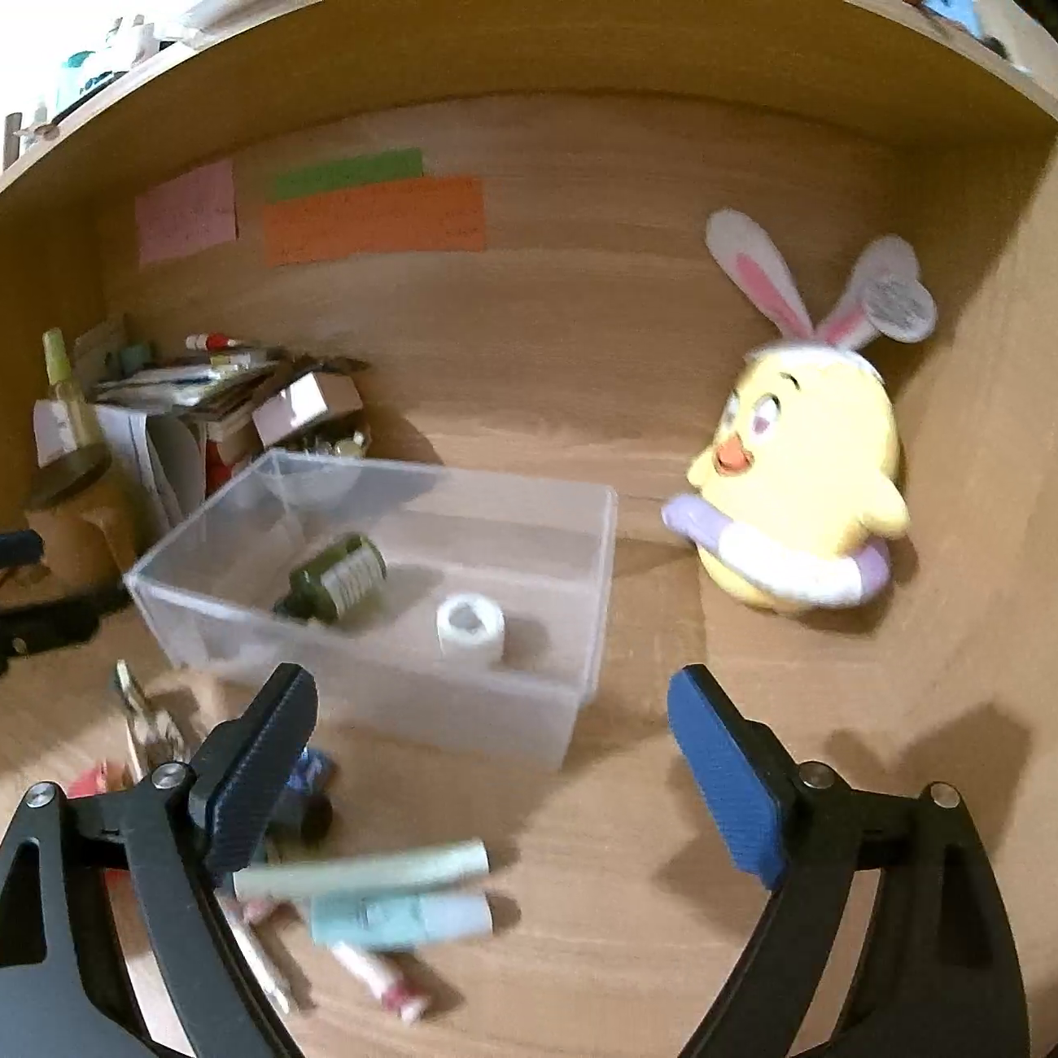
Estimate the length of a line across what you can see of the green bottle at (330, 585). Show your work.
True span ≈ 4.0 cm
Edges: (312, 559), (349, 612)
Apparent span = √((349 - 312)² + (612 - 559)²) = 65 px
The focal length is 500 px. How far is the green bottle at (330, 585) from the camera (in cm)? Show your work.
Depth = focal length × true span / apparent span = 500 × 4.0 / 65 = 30.8 cm
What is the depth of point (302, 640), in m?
0.213
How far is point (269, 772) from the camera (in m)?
0.079
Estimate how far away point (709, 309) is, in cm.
33.2
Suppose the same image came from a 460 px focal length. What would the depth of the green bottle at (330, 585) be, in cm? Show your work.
Depth = focal length × true span / apparent span = 460 × 4.0 / 65 = 28.3 cm
